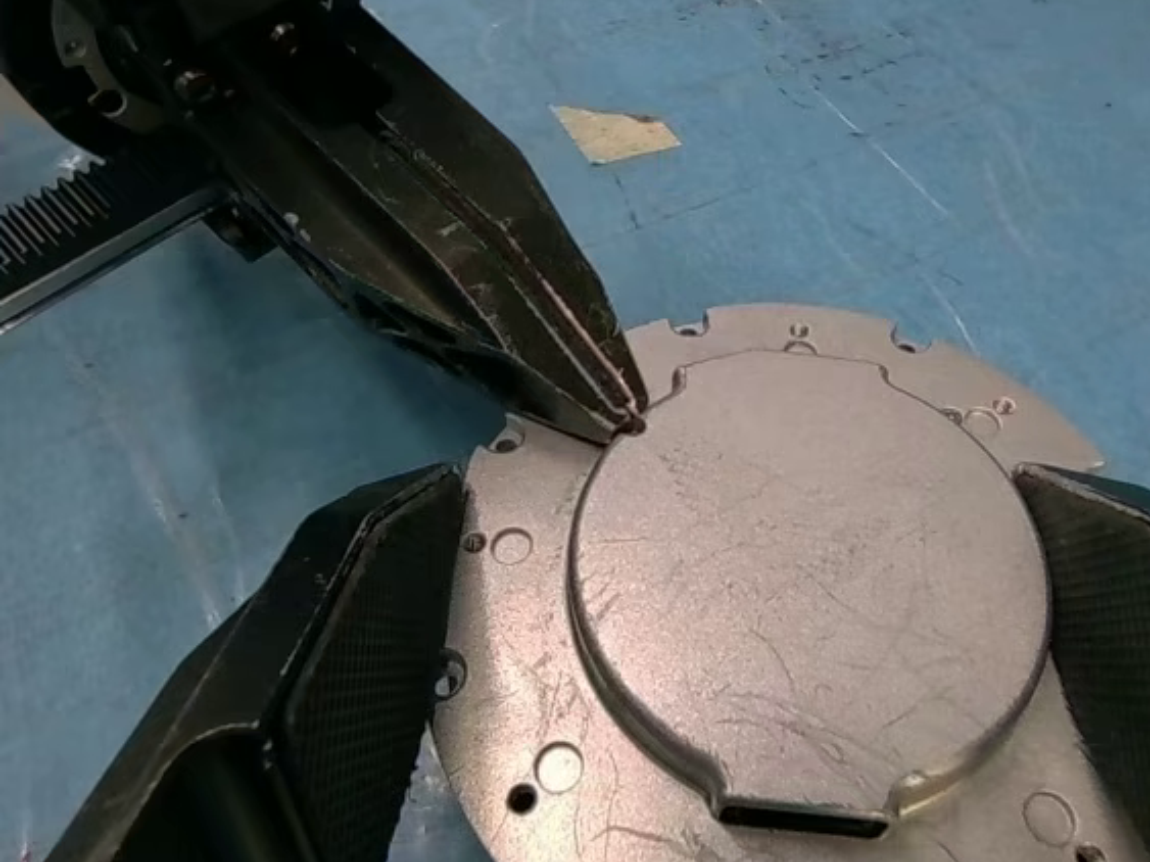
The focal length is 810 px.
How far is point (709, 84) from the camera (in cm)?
22.4
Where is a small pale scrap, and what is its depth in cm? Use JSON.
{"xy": [611, 133], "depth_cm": 21.0}
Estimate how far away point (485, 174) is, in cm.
10.8
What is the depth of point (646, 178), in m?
0.199
